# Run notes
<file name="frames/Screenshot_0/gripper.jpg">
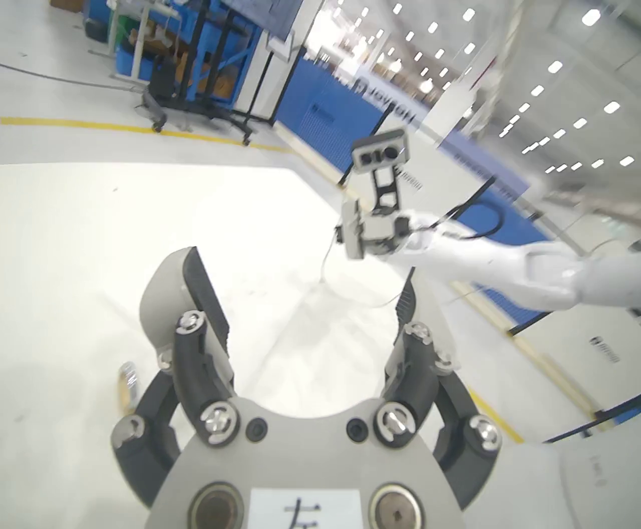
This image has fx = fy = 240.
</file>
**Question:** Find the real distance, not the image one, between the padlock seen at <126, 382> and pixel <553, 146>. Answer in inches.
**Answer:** 250.3 inches

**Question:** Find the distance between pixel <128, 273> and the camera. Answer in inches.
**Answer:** 11.5 inches

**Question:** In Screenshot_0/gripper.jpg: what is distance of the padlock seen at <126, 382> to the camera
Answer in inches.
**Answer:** 8.6 inches

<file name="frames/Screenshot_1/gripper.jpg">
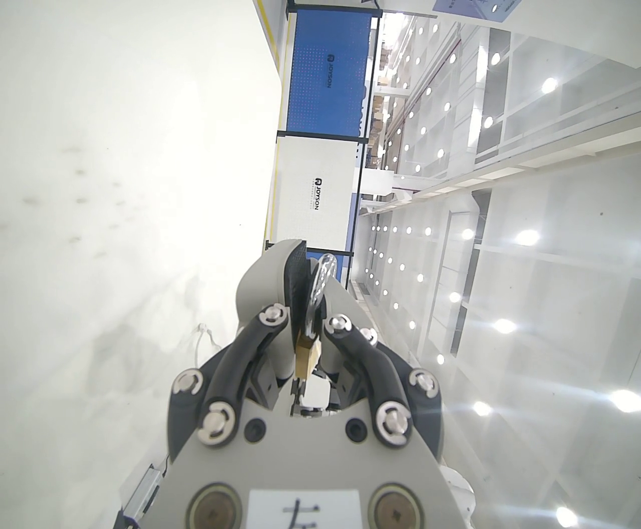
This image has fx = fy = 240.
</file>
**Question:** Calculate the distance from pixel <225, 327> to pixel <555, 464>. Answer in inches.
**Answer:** 281.0 inches

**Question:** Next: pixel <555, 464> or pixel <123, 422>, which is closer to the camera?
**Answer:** Pixel <123, 422>

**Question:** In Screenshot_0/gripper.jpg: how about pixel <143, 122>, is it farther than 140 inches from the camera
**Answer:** No

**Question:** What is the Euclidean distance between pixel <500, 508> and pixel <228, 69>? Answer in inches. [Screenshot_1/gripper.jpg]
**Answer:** 336.2 inches

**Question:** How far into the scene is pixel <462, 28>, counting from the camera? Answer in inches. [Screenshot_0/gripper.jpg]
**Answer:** 143.9 inches

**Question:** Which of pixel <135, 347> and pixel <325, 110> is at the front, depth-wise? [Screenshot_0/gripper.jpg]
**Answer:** Pixel <135, 347>

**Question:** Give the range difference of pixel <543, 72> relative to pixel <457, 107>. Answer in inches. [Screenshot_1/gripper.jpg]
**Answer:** -80.9 inches

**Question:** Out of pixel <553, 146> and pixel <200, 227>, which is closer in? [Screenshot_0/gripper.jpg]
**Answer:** Pixel <200, 227>

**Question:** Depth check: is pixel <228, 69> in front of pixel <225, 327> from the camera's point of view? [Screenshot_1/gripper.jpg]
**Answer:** Yes

